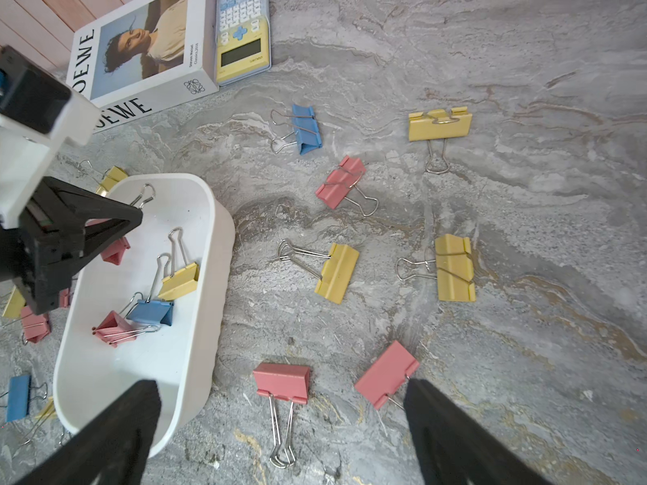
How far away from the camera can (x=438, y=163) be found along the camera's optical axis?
28.2cm

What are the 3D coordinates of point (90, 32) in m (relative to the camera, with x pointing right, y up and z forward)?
(-0.390, 0.329, 0.397)

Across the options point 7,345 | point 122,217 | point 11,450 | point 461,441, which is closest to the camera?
point 461,441

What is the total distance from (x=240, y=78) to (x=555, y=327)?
1.353ft

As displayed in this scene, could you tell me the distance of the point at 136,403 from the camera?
0.073 meters

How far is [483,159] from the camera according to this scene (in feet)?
0.901

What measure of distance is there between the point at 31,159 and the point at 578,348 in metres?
0.391

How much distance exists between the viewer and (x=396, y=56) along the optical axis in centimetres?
31.6

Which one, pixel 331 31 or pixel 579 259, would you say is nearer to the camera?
pixel 579 259

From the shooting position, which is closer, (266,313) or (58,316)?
(266,313)

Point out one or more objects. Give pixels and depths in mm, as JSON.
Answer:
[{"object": "pink binder clip", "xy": [113, 327], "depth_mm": 268}]

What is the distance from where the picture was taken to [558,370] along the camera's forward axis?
23.1cm

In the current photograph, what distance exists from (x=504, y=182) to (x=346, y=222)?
14.1 centimetres

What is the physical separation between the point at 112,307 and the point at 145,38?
0.362 meters

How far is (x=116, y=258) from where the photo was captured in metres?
0.246

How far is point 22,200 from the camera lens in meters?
0.140

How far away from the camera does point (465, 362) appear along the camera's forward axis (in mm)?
242

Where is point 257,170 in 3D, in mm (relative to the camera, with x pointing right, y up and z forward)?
(-82, 82, 322)
